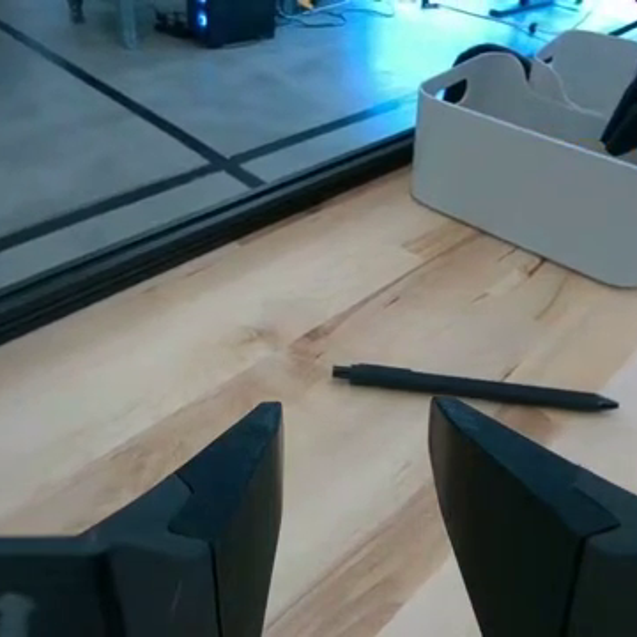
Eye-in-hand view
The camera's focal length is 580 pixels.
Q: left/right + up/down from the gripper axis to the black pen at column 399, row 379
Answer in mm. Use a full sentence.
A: Move the gripper 39 mm to the right and 70 mm down.
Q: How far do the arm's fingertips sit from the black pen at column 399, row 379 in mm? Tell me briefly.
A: About 185 mm straight-line.
